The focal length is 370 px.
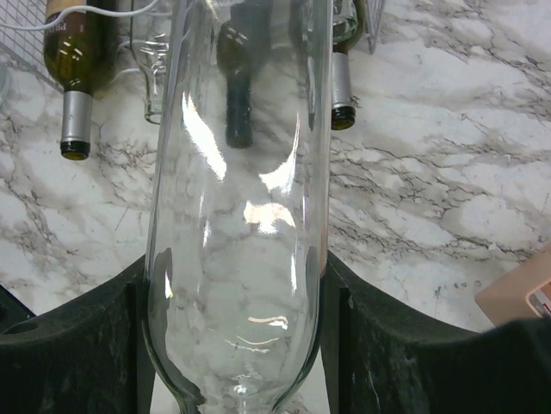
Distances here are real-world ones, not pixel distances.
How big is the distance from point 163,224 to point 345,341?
0.216 feet

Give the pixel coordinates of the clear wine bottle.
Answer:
(238, 198)

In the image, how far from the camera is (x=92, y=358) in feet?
0.236

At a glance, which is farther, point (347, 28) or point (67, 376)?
point (347, 28)

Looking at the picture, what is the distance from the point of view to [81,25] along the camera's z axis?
1.237ft

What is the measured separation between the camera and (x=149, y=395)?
11.4cm

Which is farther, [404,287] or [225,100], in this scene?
[404,287]

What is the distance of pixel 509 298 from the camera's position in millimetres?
284

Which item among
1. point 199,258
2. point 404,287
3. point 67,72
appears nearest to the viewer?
point 199,258

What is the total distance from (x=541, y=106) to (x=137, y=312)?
43.2 cm

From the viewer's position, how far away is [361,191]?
0.381 m

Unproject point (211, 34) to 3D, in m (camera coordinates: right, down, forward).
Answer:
(-0.022, -0.060, 0.128)

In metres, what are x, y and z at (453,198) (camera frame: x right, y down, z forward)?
(0.171, -0.008, 0.370)

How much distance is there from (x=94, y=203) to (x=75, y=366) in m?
0.386

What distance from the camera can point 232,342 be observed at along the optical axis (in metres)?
0.109

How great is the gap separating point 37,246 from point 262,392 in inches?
15.75

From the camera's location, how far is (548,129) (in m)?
0.375

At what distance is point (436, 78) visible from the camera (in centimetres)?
40.1
